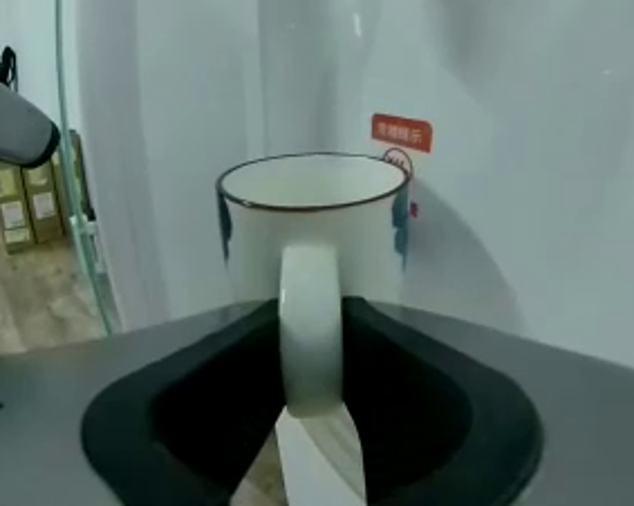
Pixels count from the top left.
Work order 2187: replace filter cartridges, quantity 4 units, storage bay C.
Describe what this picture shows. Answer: A white mug with a dark rim and blue markings is seen handle-first between dark gripper fingers, in front of a glossy white surface with a red label, with boxes in the background at left.
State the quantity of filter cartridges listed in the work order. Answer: The work order lists 4 units of filter cartridges.
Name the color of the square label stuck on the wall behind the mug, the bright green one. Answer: It's red, not green.
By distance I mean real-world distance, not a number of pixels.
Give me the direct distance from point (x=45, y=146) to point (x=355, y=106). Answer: 14.3 cm.
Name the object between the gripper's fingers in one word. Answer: Mug
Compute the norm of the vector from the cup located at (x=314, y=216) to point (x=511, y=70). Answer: 8.2 cm.
